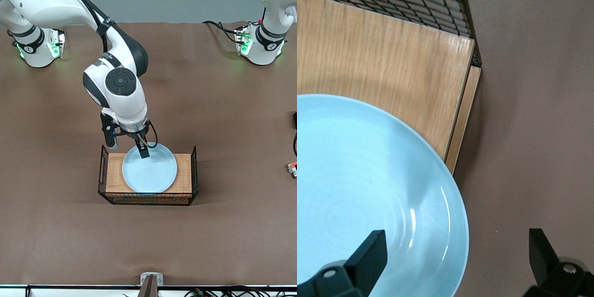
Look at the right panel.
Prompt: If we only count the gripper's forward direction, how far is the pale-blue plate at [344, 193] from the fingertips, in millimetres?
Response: Estimated 19 millimetres.

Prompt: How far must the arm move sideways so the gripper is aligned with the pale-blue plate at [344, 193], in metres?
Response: Approximately 0.083 metres left.

